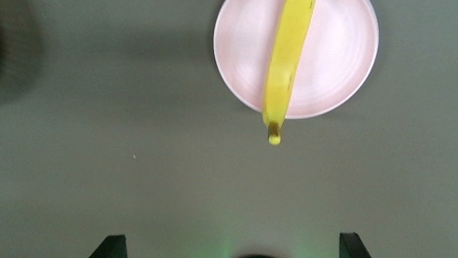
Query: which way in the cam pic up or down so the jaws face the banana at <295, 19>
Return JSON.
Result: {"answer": "up"}
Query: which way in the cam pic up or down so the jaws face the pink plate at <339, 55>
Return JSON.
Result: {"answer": "up"}
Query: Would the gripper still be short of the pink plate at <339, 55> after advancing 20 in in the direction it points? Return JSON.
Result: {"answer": false}
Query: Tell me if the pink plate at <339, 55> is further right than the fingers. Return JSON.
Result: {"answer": true}
